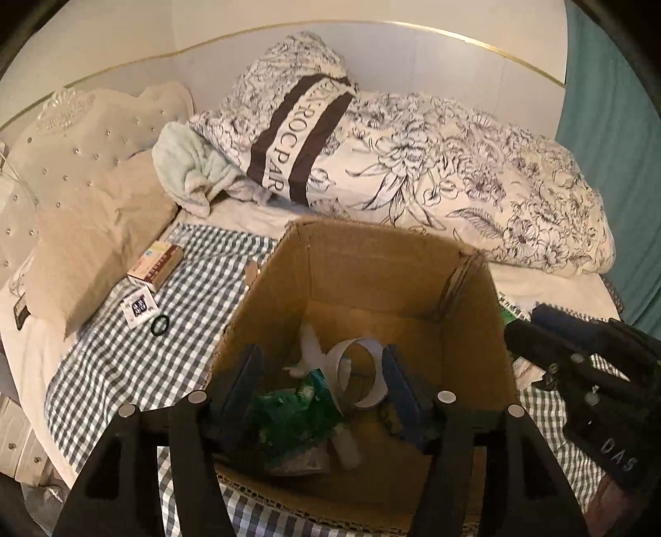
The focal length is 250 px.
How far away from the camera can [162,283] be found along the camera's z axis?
1.323 feet

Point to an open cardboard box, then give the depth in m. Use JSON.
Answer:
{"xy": [372, 264], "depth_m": 0.307}

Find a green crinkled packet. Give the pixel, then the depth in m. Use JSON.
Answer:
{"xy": [288, 417], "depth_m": 0.190}

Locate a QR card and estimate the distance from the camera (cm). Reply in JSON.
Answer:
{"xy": [138, 308], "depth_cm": 35.8}

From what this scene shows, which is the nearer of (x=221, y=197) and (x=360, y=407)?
(x=360, y=407)

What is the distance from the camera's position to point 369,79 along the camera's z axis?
2.728 feet

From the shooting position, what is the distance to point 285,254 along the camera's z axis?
0.266m

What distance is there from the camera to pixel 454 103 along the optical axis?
1.649 feet

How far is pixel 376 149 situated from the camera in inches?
16.02

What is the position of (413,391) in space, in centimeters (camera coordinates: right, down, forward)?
(3.1, 3.6, 7.5)

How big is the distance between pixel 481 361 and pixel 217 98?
1.628 metres

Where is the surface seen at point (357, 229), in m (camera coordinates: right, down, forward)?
(0.042, -0.060, 0.277)

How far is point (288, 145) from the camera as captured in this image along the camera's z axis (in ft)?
1.376

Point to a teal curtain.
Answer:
(611, 123)

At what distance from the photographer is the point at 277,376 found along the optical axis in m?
0.288

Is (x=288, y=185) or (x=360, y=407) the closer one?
(x=360, y=407)

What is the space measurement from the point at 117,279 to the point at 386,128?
595 mm

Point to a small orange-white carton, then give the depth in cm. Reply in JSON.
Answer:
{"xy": [154, 264], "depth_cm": 40.2}

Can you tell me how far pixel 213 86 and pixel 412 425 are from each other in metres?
1.649

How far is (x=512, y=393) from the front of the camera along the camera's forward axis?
0.136m

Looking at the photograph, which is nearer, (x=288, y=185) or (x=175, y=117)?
(x=288, y=185)

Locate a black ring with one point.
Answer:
(160,324)

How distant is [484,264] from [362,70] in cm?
107.3
